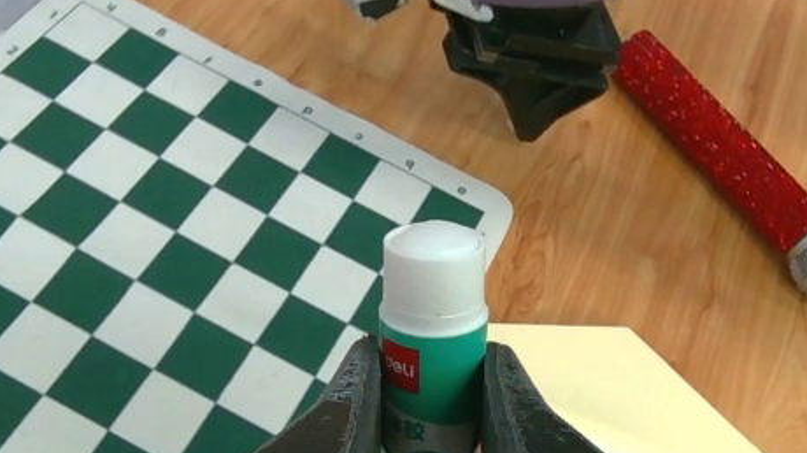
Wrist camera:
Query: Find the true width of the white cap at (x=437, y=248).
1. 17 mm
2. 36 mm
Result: 1.
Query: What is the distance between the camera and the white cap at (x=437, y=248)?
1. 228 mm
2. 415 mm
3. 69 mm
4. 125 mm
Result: 4.
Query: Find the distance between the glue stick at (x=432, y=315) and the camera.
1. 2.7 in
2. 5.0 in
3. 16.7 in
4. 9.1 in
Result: 2.
